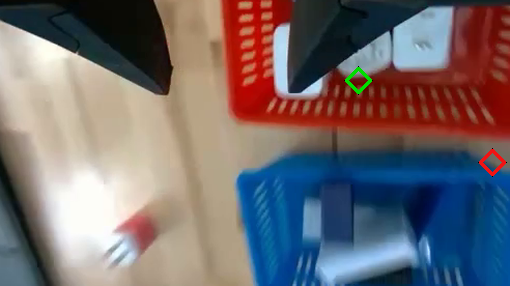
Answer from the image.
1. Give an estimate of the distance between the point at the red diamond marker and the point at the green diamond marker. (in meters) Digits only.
0.099
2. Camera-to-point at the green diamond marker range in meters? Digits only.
0.213
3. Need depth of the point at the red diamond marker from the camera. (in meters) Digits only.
0.211
